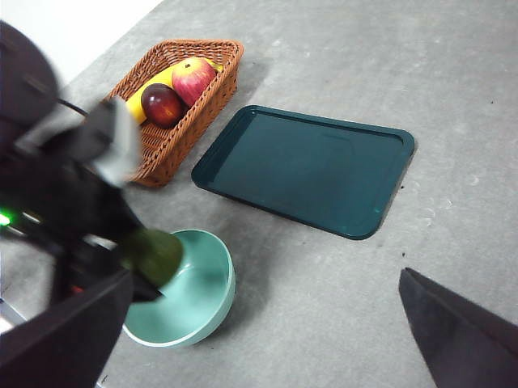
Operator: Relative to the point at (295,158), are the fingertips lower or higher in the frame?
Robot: lower
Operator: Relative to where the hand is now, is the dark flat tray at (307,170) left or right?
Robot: right
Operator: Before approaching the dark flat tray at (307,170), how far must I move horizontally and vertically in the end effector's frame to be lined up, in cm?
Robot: 5.4 cm right, then 6.8 cm down
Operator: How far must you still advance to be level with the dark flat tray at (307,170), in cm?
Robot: roughly 33.6 cm
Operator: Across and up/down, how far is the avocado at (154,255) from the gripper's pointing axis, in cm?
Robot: 9.1 cm left, then 8.3 cm down
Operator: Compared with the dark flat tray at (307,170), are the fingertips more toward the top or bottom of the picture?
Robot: bottom
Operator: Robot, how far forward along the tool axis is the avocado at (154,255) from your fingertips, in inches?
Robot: roughly 6.1 in
